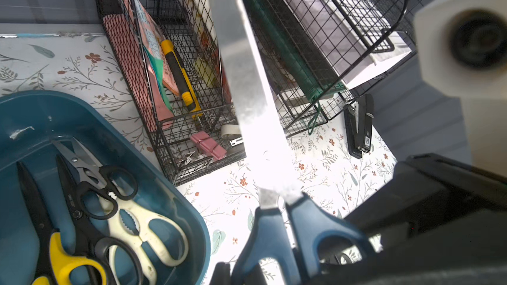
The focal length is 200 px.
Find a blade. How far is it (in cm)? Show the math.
Pixel: (29, 191)
Edge pixels: (18, 162), (48, 239)
Apparent size = sqrt((48 - 18)^2 + (239 - 162)^2) = 83 px
True size: about 9.0 cm
Distance = focal length * true size / apparent size = 200 * 9.0 / 83 = 21.7 cm
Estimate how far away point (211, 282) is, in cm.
7.9
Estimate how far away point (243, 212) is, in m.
0.305
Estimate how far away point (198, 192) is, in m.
0.288
